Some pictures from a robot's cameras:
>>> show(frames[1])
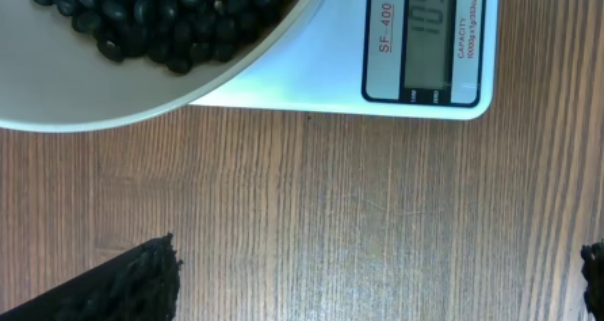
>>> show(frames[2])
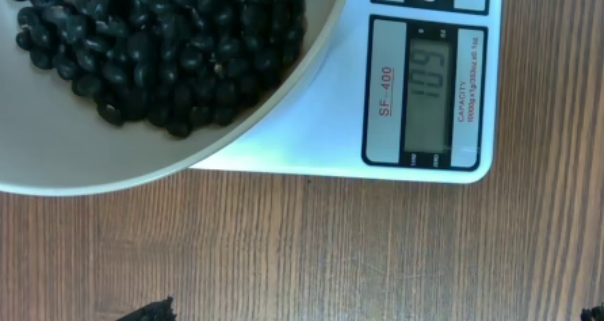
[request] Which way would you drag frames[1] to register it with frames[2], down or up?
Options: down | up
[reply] down
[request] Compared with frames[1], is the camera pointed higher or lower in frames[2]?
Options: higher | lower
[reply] higher
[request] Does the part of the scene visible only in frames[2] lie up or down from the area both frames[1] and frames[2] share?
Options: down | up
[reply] up
